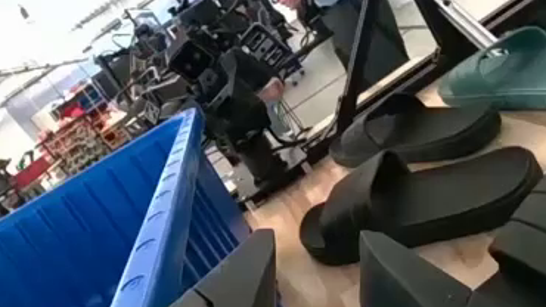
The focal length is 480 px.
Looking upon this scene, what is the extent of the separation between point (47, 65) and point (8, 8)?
27.75 inches

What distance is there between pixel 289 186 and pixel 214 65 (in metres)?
0.231

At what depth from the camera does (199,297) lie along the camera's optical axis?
0.070m

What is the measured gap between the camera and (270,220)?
2.288ft

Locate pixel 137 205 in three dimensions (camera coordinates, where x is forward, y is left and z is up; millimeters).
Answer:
(596, 168, -66)

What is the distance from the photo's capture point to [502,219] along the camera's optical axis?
0.396 metres

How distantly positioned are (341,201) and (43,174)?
6.027 meters

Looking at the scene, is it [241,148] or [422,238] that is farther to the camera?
[241,148]

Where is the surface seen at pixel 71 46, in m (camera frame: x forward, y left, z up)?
(5.471, 2.275, 1.206)

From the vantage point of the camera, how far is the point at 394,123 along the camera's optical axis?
64.2 centimetres

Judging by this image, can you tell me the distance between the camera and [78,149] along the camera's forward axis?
5737 millimetres

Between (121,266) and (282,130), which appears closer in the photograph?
(121,266)

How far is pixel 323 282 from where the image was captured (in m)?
0.485

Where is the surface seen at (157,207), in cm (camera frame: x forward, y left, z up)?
(31.3, 7.6, -3.5)

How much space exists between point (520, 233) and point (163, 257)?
226 millimetres

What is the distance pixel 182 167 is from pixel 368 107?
51.9 centimetres

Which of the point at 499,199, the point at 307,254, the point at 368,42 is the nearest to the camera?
the point at 499,199

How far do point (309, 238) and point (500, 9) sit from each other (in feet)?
1.890

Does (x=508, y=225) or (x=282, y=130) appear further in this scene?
(x=282, y=130)

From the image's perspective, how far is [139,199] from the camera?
1.953 ft

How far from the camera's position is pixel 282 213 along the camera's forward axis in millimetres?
697

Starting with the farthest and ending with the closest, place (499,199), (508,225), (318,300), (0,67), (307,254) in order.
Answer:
(0,67), (307,254), (318,300), (499,199), (508,225)

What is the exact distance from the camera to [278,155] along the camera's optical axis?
0.786 meters
